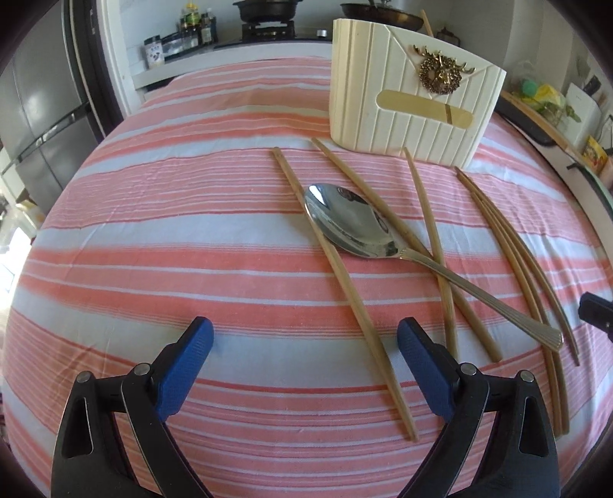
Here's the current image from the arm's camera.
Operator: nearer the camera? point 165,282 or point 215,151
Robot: point 165,282
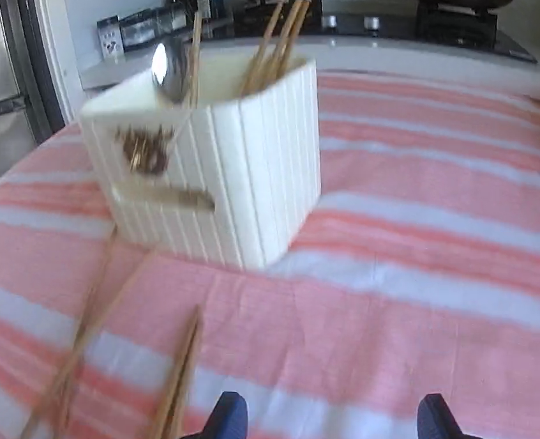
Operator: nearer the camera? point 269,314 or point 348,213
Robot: point 269,314
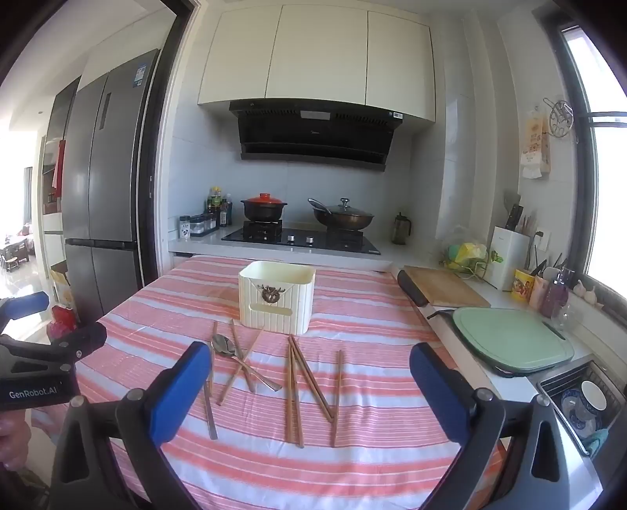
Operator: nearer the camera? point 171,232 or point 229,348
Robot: point 229,348
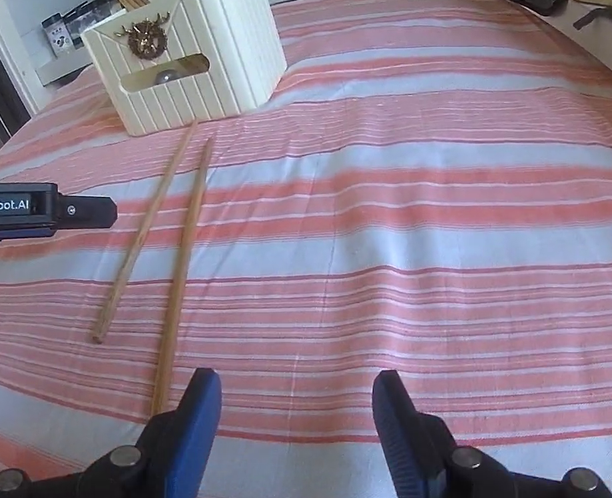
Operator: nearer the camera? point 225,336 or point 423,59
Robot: point 225,336
